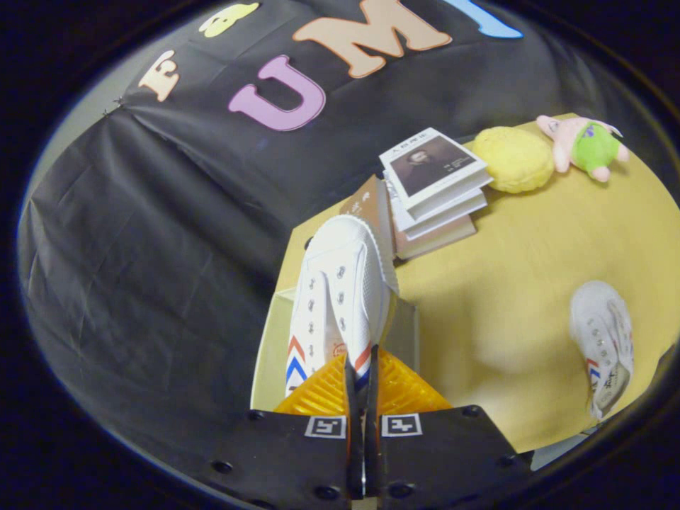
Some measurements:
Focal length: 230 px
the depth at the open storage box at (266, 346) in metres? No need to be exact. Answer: 0.33
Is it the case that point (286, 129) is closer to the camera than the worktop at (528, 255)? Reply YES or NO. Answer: NO
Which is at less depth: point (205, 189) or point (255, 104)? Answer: point (255, 104)
